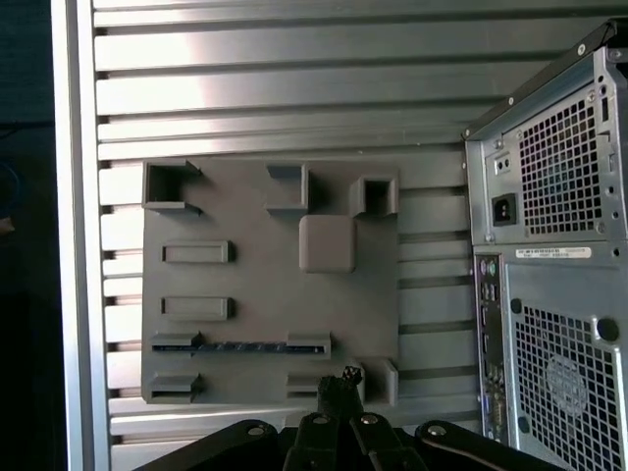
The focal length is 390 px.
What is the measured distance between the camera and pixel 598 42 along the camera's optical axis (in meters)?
0.183

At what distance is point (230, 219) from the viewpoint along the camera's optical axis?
33.2 centimetres

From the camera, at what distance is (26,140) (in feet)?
3.786

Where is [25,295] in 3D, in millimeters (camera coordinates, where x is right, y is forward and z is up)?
(-848, 1133, -162)

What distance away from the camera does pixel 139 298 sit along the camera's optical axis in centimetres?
33.6

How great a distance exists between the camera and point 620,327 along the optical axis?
180mm

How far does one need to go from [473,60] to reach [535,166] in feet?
0.466

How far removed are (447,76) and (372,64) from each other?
0.069 m

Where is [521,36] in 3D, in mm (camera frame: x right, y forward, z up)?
(190, 349, 185)

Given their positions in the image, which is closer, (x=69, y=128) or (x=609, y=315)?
(x=609, y=315)

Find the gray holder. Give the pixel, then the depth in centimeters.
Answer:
[254, 285], 33.0 centimeters

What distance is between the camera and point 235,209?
1.089 ft

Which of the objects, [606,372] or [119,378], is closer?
[606,372]

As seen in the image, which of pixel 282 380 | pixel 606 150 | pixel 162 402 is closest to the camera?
pixel 606 150

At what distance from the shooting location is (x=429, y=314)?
0.340 metres

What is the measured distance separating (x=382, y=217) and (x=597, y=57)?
18.0 cm

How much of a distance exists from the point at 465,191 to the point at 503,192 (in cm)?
4.5

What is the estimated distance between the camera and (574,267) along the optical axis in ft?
0.683
